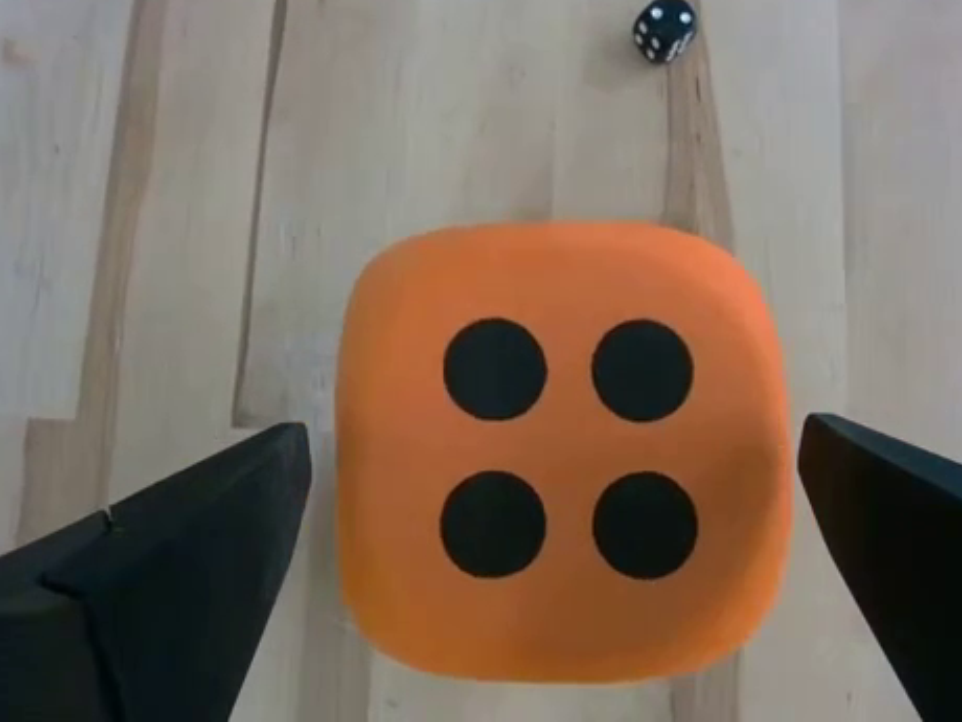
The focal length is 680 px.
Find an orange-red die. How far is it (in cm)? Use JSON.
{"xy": [563, 411], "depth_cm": 11.3}
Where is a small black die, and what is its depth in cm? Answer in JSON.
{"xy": [666, 21], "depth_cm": 19.6}
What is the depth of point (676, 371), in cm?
11.4
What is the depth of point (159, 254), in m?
0.196
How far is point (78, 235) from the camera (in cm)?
19.6
